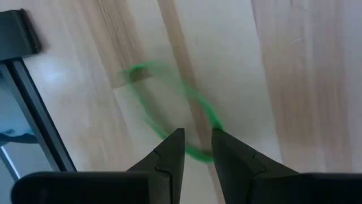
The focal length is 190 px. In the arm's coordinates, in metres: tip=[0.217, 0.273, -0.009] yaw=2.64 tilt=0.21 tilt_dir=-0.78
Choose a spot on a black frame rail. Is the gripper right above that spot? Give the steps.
Black frame rail: pixel (34, 108)
Spot straight below the gripper: (201, 131)
Offset right in the picture ~ -0.119 m
Offset up in the picture ~ 0.009 m
Picture right, in the arm's axes = (cos(yaw), sin(yaw)) = (cos(2.64), sin(2.64)) = (-0.877, 0.481)
Picture up, in the arm's axes = (-sin(yaw), cos(yaw)) = (-0.481, -0.877)
Move = offset right * picture right + offset up * picture up = -0.119 * (-0.877, 0.481) + 0.009 * (-0.481, -0.877) = (0.100, -0.065) m
Target = tip + move = (0.217, 0.273) + (0.100, -0.065) = (0.317, 0.208) m
Distance to move = sqrt(0.100**2 + (-0.065)**2) = 0.119 m
Lined up (within 0.02 m)? 0.119 >= 0.02, so no
